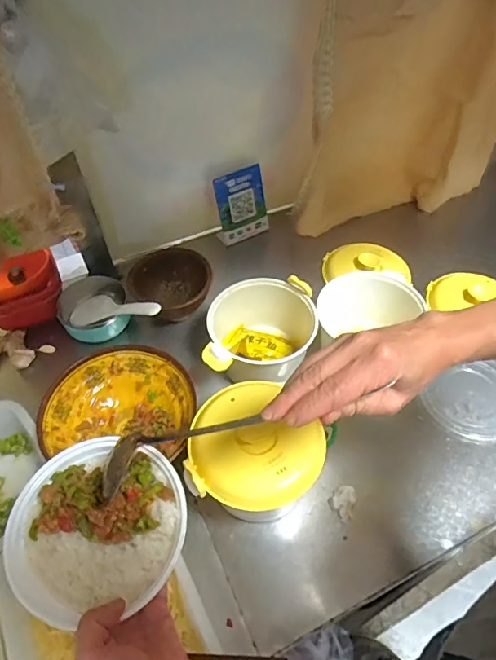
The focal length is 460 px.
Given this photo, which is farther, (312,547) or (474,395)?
(474,395)

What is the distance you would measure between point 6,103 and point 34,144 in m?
0.08

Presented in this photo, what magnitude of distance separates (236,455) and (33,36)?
58.3cm

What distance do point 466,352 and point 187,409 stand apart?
44.4 centimetres

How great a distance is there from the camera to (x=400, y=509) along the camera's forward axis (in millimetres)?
659

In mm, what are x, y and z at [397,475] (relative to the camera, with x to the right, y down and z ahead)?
(223, 217, 688)

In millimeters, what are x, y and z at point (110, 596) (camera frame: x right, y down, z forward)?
(-121, 236, 407)

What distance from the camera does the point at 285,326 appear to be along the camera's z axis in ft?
2.73

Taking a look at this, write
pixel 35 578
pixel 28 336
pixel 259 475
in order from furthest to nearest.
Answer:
pixel 28 336 → pixel 259 475 → pixel 35 578

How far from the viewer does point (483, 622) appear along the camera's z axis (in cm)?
35.2

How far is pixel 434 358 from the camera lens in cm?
37.8

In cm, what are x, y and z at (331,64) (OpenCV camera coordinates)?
(14.0, -44.5, 77.4)

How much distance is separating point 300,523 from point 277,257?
59.3 cm

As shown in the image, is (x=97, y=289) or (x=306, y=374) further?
(x=97, y=289)

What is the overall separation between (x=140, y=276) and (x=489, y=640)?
753 mm

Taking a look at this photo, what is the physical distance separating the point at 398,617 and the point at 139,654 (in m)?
1.07

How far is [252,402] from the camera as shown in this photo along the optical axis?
622 millimetres

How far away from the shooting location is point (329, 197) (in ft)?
3.56

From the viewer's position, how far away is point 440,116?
1000 millimetres

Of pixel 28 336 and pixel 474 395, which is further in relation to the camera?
pixel 28 336

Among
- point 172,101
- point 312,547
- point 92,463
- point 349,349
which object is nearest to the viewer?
point 349,349

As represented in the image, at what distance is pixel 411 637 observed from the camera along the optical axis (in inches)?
46.63

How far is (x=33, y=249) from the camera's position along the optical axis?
2.633 ft
